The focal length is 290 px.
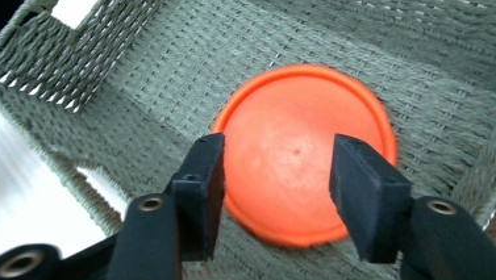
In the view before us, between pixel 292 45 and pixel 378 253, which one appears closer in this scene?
pixel 378 253

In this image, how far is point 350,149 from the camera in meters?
0.089

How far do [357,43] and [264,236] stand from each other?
0.190m

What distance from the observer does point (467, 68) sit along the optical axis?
224 millimetres

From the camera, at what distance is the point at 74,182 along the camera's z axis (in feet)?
0.605

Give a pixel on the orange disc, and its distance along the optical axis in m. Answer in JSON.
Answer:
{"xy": [304, 150], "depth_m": 0.231}

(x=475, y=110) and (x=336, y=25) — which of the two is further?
(x=336, y=25)

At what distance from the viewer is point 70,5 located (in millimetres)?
449

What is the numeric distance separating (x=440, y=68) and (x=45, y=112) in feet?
1.187

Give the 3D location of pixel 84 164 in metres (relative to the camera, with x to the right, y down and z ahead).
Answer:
(-0.129, 0.020, 0.227)

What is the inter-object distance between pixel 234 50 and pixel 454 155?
22.2 cm

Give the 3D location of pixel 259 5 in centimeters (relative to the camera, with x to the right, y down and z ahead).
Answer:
(1.3, -14.8, 31.0)

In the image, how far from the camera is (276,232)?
0.218m

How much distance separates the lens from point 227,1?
32.8 centimetres

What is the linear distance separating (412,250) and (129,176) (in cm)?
24.8

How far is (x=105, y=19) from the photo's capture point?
0.317 metres

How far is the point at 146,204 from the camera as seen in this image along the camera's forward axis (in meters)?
0.069

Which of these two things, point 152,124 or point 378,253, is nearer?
point 378,253
